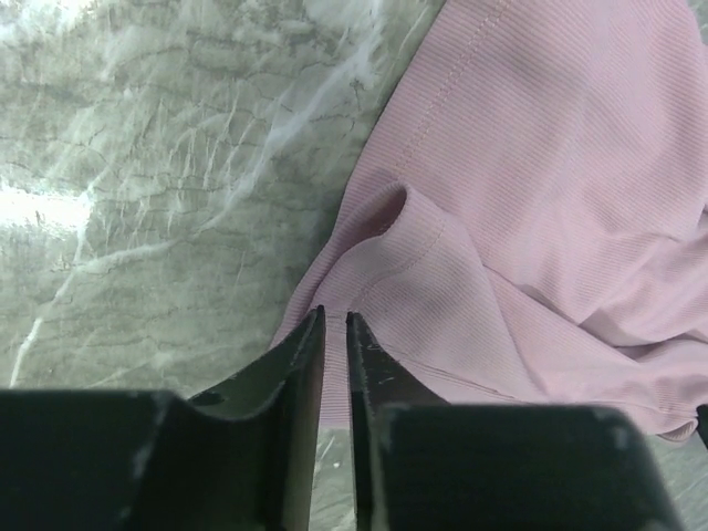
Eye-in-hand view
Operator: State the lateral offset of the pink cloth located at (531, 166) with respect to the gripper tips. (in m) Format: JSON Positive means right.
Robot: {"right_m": 0.072}
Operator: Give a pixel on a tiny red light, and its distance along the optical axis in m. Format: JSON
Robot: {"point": null, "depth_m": null}
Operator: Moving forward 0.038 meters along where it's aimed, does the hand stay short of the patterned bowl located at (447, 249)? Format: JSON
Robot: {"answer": null}
